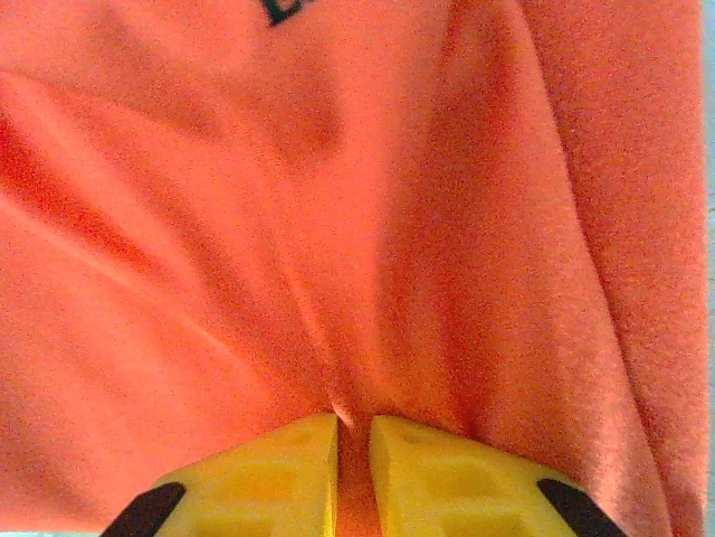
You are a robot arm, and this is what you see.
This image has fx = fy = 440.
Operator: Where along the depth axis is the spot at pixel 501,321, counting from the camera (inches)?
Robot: approximately 2.9 inches
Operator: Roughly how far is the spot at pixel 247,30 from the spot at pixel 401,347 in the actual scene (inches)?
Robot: approximately 2.4 inches
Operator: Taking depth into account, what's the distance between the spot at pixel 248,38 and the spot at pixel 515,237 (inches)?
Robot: approximately 2.2 inches
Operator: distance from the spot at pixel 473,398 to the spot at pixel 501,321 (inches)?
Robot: approximately 0.6 inches
